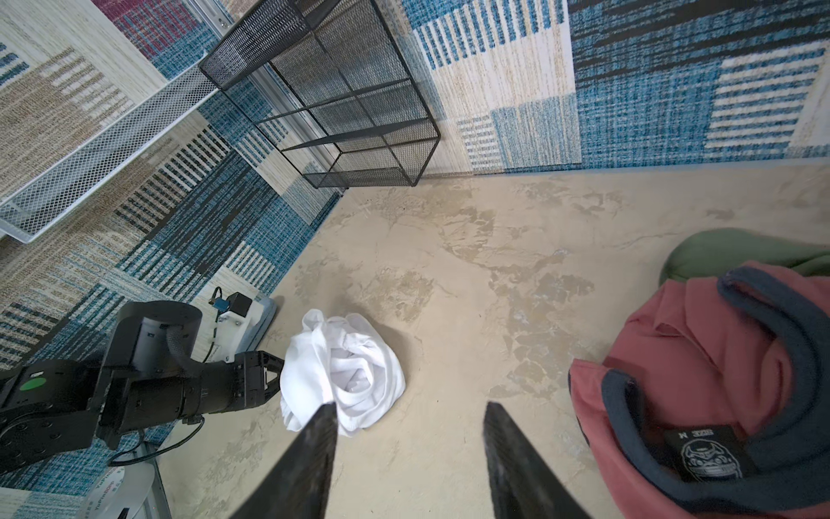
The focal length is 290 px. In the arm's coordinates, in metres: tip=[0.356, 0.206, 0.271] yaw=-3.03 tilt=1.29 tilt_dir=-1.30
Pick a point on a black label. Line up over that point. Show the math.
Black label: pixel (705, 453)
Spot straight below the gripper: (546, 511)
Offset right in the picture ~ 0.113 m
Offset up in the picture ~ 0.015 m
Picture right, in the arm's axes = (cos(yaw), sin(yaw)) = (cos(-3.03), sin(-3.03)) = (-0.994, -0.111)
Picture up, in the arm's axes = (-sin(yaw), cos(yaw)) = (0.111, -0.994)
Move = offset right * picture right + offset up * picture up = 0.113 * (-0.994, -0.111) + 0.015 * (0.111, -0.994) = (-0.111, -0.027) m
Target = tip + move = (0.356, 0.206) + (-0.111, -0.027) = (0.245, 0.179) m
Length of the move = sqrt((-0.111)**2 + (-0.027)**2) = 0.114 m
Lined up already (within 0.02 m)? 0.114 >= 0.02, so no
